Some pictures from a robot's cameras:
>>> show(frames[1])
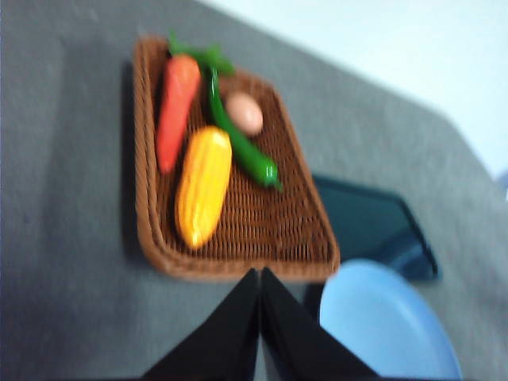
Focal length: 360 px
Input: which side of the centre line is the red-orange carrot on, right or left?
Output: Left
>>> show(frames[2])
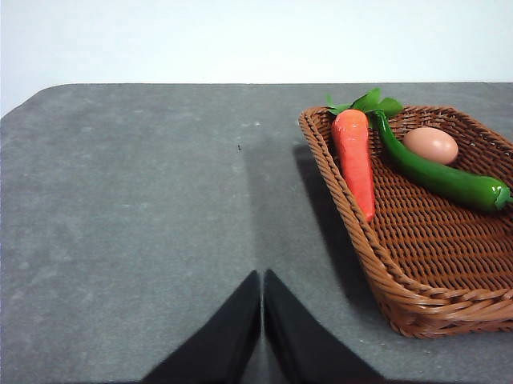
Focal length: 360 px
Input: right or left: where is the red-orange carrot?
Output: Right
